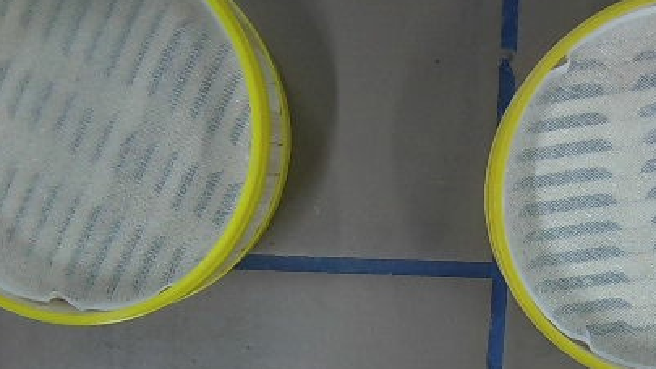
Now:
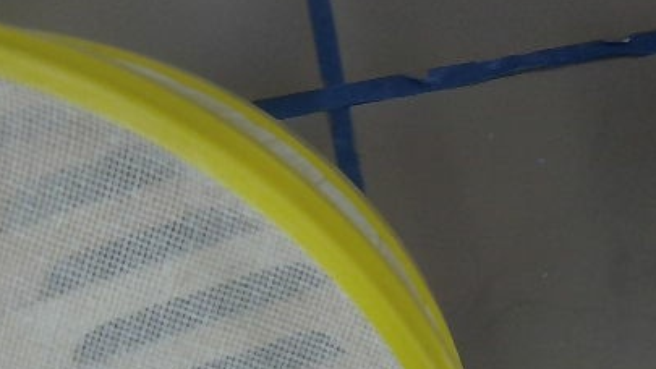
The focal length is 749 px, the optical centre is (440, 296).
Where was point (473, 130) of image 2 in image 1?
out of view
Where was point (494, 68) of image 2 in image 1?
out of view
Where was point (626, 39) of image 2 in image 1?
out of view
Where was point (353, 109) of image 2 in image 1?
out of view
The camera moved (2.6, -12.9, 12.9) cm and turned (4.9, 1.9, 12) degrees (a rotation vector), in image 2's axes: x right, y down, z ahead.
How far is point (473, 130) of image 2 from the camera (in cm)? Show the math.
Match in image 1: out of view, so can't triangulate
Depth ≈ 33.3 cm
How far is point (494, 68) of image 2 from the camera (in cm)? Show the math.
Match in image 1: out of view, so can't triangulate
Depth ≈ 33.0 cm
